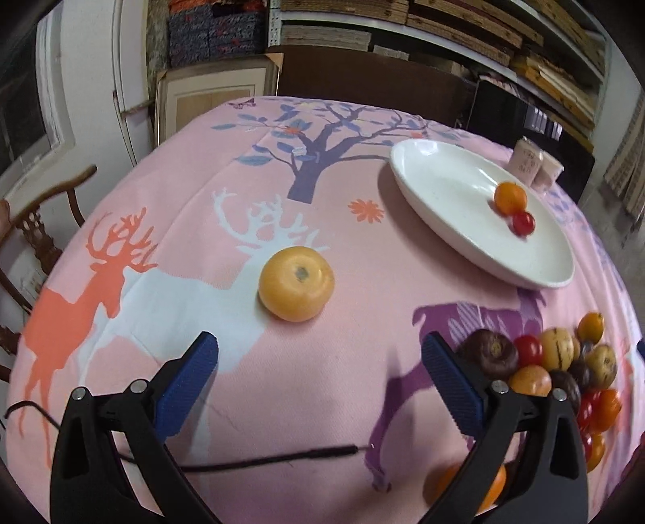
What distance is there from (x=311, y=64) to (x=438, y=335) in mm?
1139

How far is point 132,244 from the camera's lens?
15.9 centimetres

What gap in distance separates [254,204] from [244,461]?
192mm

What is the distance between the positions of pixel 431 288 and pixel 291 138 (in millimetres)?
270

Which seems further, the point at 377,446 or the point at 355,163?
the point at 355,163

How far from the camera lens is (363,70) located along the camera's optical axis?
80.6 centimetres

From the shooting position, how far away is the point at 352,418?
11.1cm

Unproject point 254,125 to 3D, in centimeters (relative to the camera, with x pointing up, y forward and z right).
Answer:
(22.2, 33.9, -10.2)

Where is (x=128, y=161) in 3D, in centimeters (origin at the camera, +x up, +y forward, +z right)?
(52.7, 89.7, -96.2)

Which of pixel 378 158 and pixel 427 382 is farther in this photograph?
pixel 378 158

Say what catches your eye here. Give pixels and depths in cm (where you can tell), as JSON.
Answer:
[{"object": "yellow fruit", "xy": [296, 284], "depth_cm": 13.0}, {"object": "carved wooden chair", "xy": [36, 238]}, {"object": "white plate", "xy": [451, 225], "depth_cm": 15.9}, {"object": "pink deer-print tablecloth", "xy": [193, 250], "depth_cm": 16.4}]

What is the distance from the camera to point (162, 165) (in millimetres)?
236

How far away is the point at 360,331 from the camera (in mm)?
145

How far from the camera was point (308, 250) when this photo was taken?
0.143 m

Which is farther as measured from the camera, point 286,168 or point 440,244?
point 286,168

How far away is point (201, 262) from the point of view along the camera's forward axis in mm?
159

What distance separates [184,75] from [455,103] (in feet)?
4.213

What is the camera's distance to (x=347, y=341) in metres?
0.141
